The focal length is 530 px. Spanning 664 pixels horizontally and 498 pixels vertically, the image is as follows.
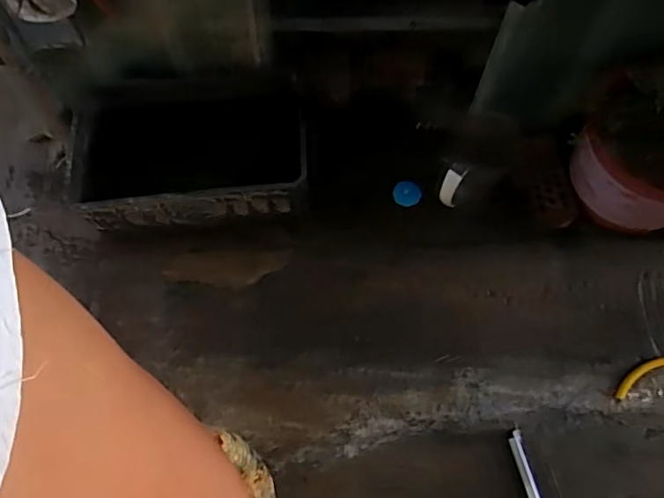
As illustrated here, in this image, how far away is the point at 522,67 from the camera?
118.0 cm

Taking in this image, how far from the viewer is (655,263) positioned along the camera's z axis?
4.215 feet

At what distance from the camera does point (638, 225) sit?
1.229 meters

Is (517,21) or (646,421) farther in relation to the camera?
(646,421)

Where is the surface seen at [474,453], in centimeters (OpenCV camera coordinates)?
(32.0, 46.1, 119.6)

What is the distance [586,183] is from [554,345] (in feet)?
1.256

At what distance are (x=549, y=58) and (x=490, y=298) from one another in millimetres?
559

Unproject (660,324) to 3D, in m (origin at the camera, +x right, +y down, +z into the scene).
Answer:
(0.784, 0.180, 1.270)

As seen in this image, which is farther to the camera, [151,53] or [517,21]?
[151,53]

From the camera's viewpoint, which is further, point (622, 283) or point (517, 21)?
point (622, 283)

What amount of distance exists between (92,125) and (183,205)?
12.40 inches

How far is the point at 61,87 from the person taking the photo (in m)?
1.250

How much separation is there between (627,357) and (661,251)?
0.269m

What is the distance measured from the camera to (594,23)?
3.601 ft

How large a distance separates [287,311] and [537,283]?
2.002 feet

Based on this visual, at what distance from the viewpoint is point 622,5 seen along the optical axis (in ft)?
3.485

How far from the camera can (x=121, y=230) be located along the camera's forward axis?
1.290 meters

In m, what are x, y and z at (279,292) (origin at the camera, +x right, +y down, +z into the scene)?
(-0.129, 0.107, 1.309)

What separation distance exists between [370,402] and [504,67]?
81.6cm

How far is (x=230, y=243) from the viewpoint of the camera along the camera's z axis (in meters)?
1.327

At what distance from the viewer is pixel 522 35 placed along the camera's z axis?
1.121 metres
